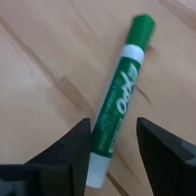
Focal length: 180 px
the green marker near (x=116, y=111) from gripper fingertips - 1.0cm.
